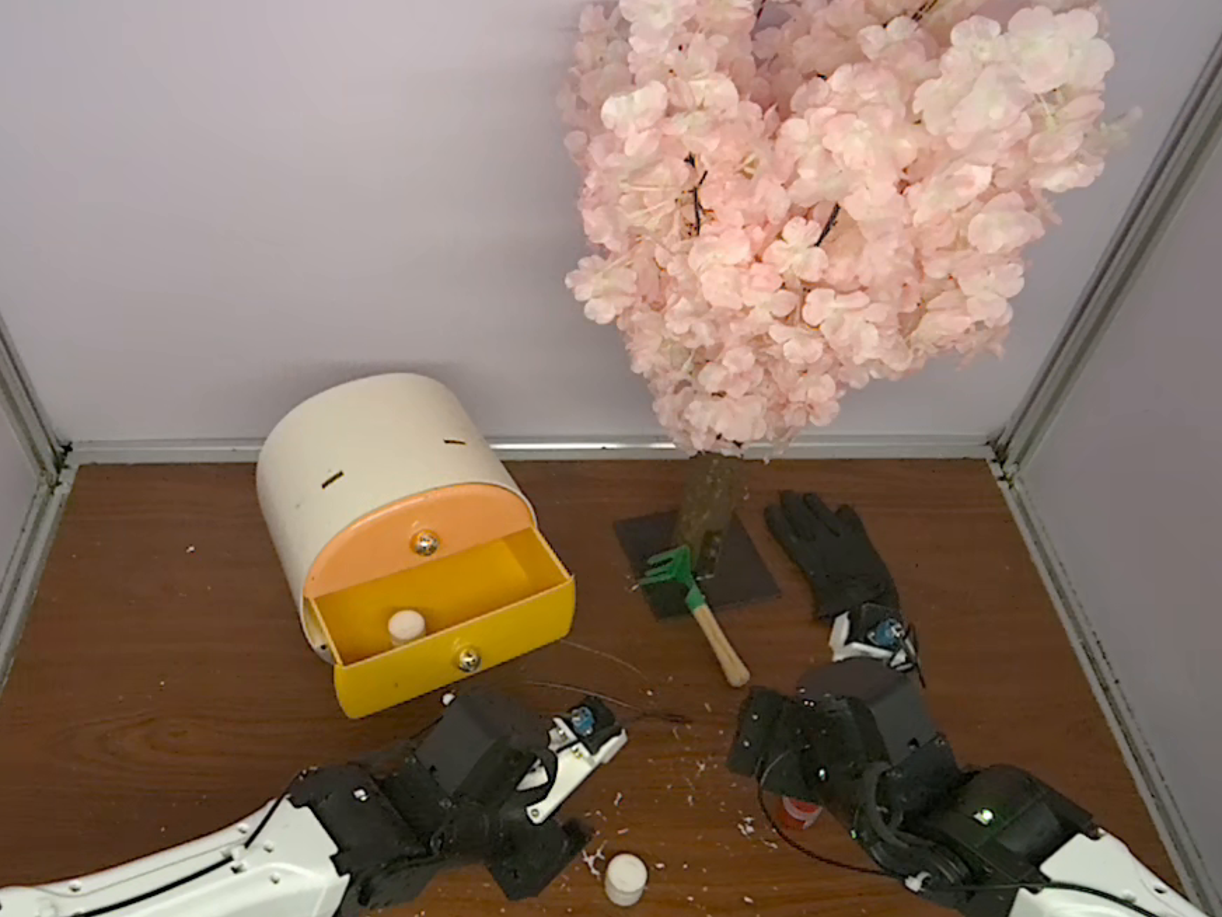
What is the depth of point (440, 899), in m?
0.888
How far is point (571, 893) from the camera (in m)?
0.887
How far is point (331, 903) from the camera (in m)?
0.555
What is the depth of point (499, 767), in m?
0.622
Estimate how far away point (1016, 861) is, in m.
0.527
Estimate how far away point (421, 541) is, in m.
0.869
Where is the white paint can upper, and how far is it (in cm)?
(627, 877), 86.6 cm
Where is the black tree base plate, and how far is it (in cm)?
(735, 574), 110.5 cm
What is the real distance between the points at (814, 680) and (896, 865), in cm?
11.5
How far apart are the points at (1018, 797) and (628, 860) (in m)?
0.382
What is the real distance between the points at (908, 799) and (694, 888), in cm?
34.4
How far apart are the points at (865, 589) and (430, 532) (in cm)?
50.0
